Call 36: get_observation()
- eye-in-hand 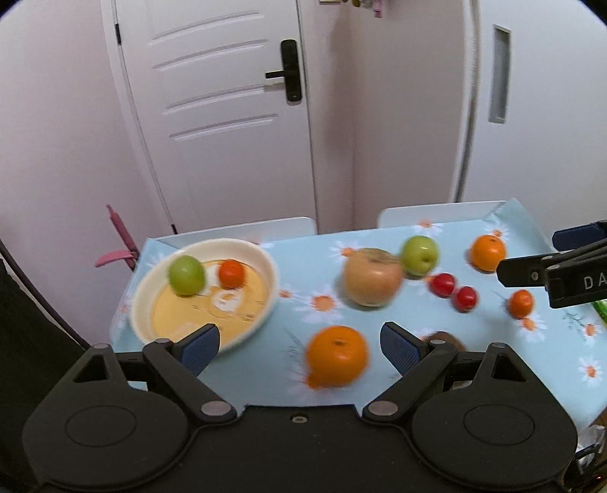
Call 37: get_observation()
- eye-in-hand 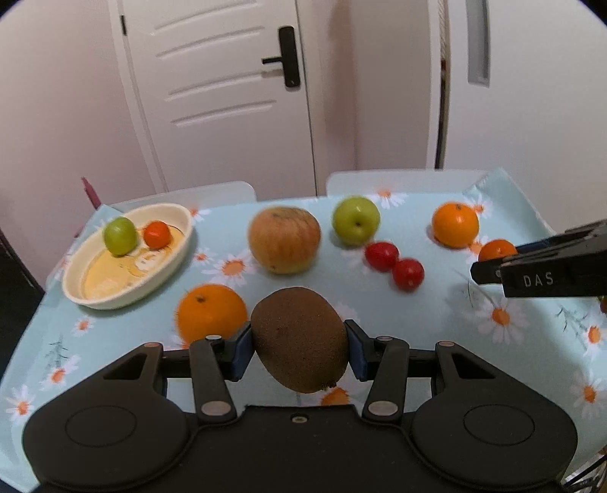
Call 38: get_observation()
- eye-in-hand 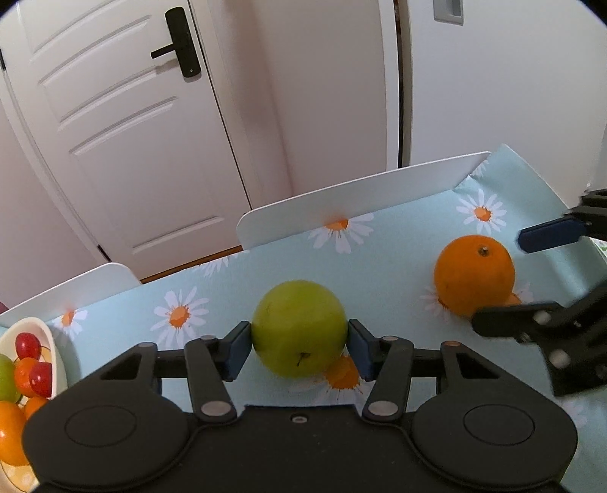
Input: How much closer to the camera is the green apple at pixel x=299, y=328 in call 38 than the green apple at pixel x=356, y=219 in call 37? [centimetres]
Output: 16.2cm.
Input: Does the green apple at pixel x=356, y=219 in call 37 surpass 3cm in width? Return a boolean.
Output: True
